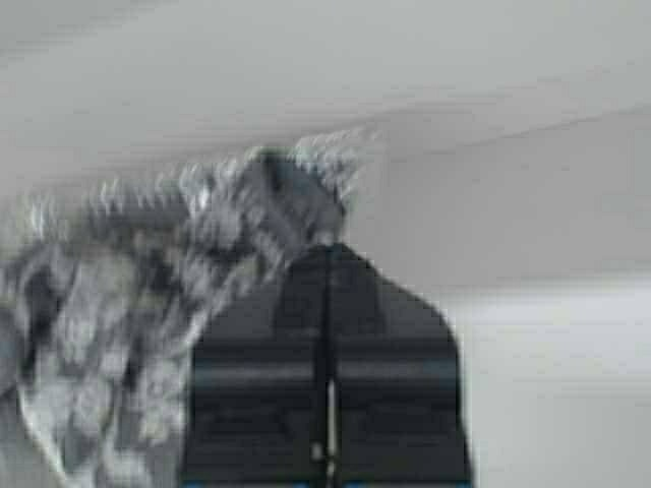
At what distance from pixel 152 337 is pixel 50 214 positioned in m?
0.136

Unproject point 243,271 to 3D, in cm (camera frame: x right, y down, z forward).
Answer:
(-6.0, 2.4, 35.2)

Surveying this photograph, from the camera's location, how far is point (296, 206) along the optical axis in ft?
1.129

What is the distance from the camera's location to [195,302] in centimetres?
35.0

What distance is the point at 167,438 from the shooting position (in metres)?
0.303

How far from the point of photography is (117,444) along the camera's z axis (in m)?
0.308

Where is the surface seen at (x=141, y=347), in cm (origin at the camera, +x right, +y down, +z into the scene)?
(-11.1, 6.2, 34.0)

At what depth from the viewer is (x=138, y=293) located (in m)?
0.353

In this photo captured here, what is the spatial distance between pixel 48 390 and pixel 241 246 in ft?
0.427

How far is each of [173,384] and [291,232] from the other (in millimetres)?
96

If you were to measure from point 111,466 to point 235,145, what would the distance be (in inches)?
8.38

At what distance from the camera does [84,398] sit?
32.1 cm

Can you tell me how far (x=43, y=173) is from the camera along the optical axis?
1.614 ft

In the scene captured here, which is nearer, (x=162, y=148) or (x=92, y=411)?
(x=92, y=411)

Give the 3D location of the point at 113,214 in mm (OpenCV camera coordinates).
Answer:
(-147, -8, 396)

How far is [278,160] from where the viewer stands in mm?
345

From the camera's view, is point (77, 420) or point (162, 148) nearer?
point (77, 420)

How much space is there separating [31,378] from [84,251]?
88mm

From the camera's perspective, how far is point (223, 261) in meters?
0.357
